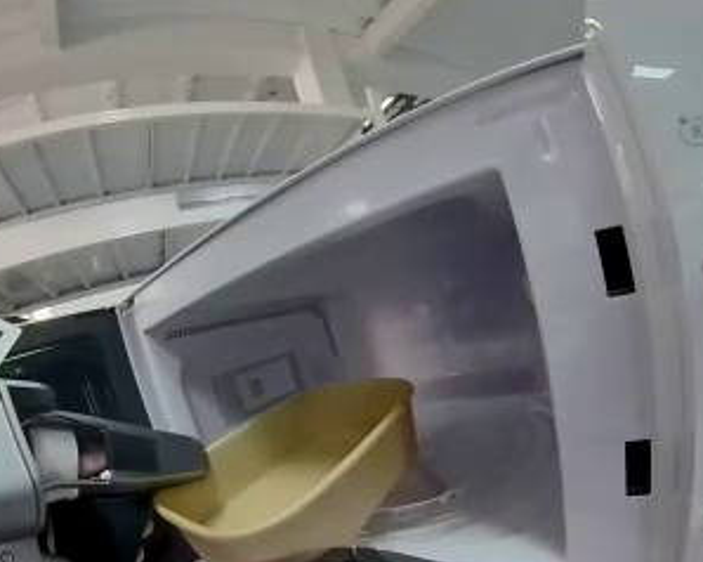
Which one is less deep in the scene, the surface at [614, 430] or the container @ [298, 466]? I'd say the surface at [614, 430].
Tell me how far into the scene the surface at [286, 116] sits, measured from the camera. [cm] Estimated at 149.1 centimetres.
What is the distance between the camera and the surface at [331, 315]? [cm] 48.5 centimetres, roughly.
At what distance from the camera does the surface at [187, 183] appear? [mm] Its depth is about 1765 millimetres.
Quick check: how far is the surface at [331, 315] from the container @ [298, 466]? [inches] Straight line: 10.7 inches.
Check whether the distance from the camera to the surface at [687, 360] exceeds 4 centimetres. yes
